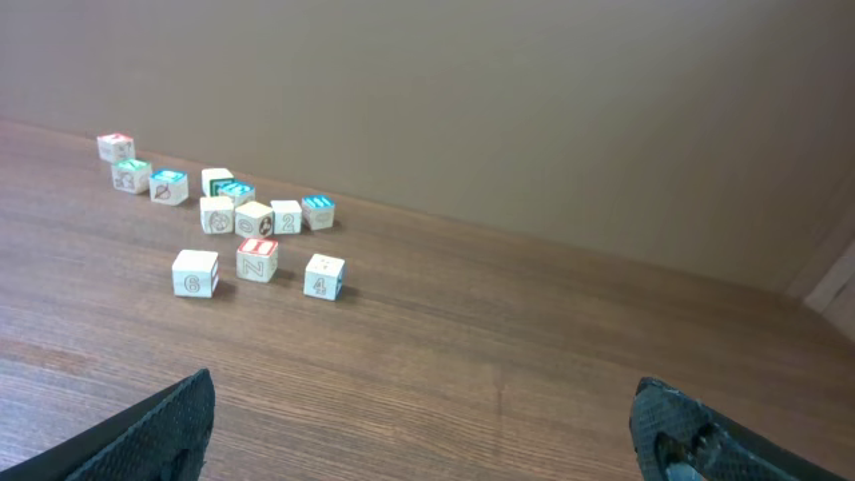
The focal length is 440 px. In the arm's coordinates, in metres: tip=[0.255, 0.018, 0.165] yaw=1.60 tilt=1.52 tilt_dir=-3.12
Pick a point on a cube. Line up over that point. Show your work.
Cube: pixel (194, 266)
Where the gripper would land: below the image
Offset right in the image ≈ -0.167 m
Offset up in the image ≈ 0.243 m
Image right, in the arm's axes = (cos(yaw), sin(yaw)) = (cos(1.60), sin(1.60)) = (-0.029, 1.000)
Image up, in the arm's axes = (-sin(yaw), cos(yaw)) = (-1.000, -0.029)
Move = offset right · image right + offset up · image up = -0.167 · (-0.029, 1.000) + 0.243 · (-1.000, -0.029) = (-0.238, -0.174) m
Goal = tip + move = (0.255, 0.018) + (-0.238, -0.174) = (0.017, -0.156) m
Distance to move = √((-0.238)² + (-0.174)²) = 0.295 m
Lined up before moving (within 0.02 m)? 0.295 ≥ 0.02, so no
